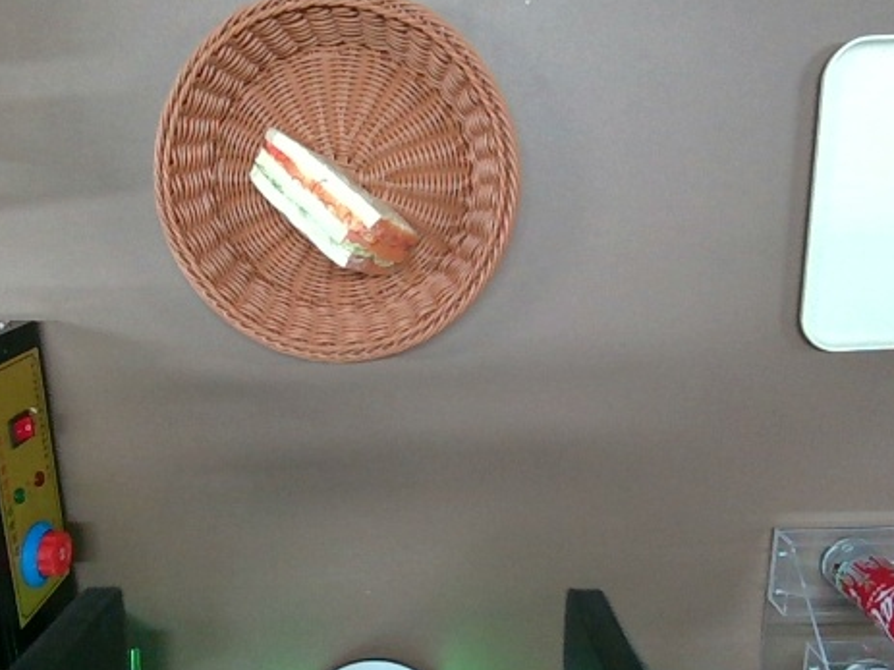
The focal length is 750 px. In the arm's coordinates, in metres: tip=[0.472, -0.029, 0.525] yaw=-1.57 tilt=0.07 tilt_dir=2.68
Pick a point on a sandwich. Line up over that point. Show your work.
Sandwich: at (356, 230)
Going straight down, the gripper lands at: (406, 292)
Offset right in the picture ≈ -0.033 m
Offset up in the picture ≈ 0.059 m
Picture right, in the arm's axes = (cos(yaw), sin(yaw)) = (cos(-1.57), sin(-1.57)) = (0.001, -1.000)
Picture up, in the arm's axes = (-sin(yaw), cos(yaw)) = (1.000, 0.001)
Move = offset right × picture right + offset up × picture up = -0.033 × (0.001, -1.000) + 0.059 × (1.000, 0.001) = (0.059, 0.033) m
New position = tip + move = (0.472, -0.029) + (0.059, 0.033) = (0.531, 0.004) m
Distance to move = √(0.059² + 0.033²) = 0.068 m
Lined up already (within 0.02 m)? 0.068 ≥ 0.02, so no
